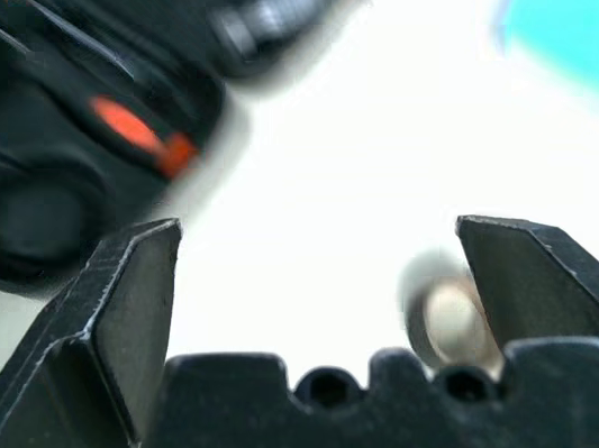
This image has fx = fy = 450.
The distance between the camera and the small round disc seen at column 447, row 318 comes out to 23.6 cm.
From the small round disc seen at column 447, row 318 to pixel column 321, row 149 it is 11.6 cm.
For pixel column 207, row 85 versus pixel column 506, row 376, the deeper object is pixel column 207, row 85.
In camera coordinates, pixel column 362, row 152 has a depth of 26.2 cm.
Between pixel column 354, row 262 and pixel column 528, row 332, the lens is nearest to pixel column 528, row 332.
Pixel column 321, row 149 appears at a camera distance of 25.5 cm.
The z-distance from the camera to pixel column 284, row 120 is 25.4 cm.
